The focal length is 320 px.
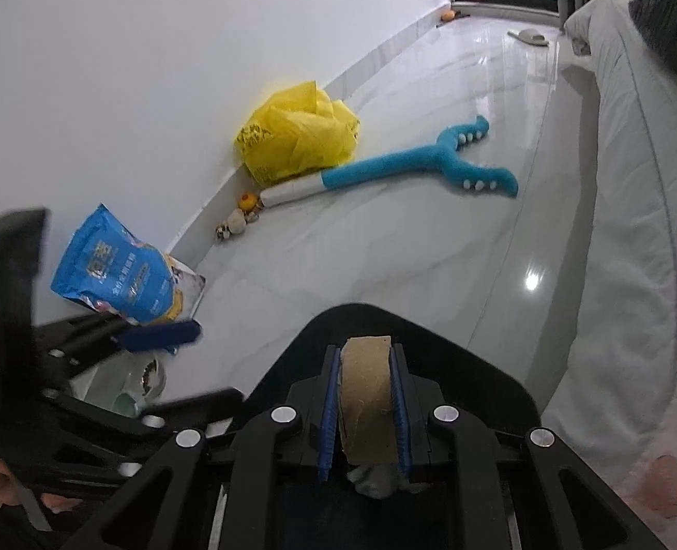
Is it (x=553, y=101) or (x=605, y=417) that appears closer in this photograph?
(x=605, y=417)

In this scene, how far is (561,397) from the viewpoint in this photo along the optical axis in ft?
0.685

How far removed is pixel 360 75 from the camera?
1.046m

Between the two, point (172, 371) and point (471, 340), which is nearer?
point (471, 340)

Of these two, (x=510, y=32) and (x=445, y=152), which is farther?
(x=510, y=32)

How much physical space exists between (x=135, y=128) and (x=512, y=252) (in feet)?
2.784

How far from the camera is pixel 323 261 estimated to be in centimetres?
67.1

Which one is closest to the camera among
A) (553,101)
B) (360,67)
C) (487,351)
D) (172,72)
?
(487,351)

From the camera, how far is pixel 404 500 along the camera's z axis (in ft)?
1.173

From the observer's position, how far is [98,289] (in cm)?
51.9

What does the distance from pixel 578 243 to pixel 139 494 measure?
27.05 inches

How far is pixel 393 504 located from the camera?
356mm

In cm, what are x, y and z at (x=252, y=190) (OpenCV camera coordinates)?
(-24.6, -23.8, 86.0)

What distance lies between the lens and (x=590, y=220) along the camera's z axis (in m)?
0.501

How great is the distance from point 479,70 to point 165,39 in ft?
3.407

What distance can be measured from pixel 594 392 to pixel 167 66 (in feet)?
2.950

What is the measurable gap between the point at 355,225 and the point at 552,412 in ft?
1.841

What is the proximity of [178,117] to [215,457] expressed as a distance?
797 mm

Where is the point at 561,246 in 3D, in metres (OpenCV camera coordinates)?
(0.427, -0.054, 0.502)

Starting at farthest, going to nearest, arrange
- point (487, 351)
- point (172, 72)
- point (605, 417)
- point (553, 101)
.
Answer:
point (553, 101)
point (172, 72)
point (487, 351)
point (605, 417)

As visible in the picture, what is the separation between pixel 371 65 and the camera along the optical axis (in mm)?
1068

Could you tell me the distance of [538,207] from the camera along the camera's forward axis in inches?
22.18

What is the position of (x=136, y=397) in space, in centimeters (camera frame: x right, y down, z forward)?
(-51.8, 30.7, 64.5)
